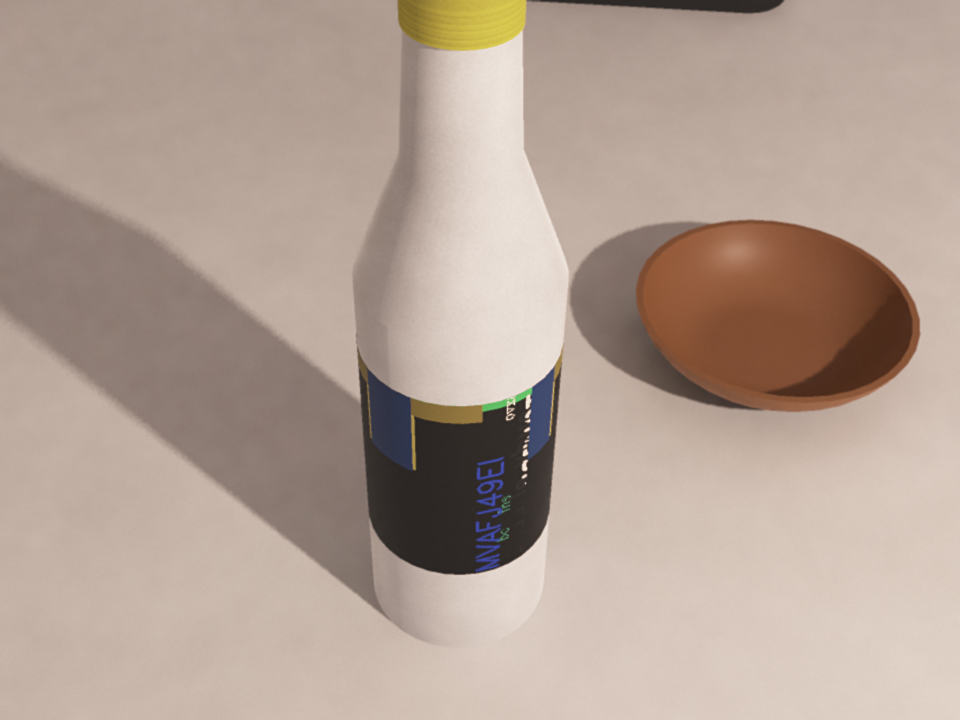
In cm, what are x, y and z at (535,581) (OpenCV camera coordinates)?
(1.9, 7.4, 41.5)

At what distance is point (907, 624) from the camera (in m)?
0.426

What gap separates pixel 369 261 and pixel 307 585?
15.2 cm

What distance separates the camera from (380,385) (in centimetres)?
34.5

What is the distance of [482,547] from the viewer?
1.249 feet

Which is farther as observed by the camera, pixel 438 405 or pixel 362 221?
pixel 362 221

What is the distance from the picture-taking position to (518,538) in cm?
38.7

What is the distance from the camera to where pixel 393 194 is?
0.317 m

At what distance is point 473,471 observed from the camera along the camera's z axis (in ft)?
1.168

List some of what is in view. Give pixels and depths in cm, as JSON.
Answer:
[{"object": "bowl", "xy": [777, 314], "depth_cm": 53.8}]

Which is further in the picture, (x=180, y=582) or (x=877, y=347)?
(x=877, y=347)

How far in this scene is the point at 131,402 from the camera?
0.498 m

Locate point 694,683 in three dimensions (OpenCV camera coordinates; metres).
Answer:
(0.070, 0.106, 0.407)

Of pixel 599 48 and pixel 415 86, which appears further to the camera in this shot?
pixel 599 48

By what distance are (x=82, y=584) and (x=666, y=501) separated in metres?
0.213

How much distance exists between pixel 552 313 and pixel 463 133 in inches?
2.38

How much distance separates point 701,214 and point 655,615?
237 millimetres

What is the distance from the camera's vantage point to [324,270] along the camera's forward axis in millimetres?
561
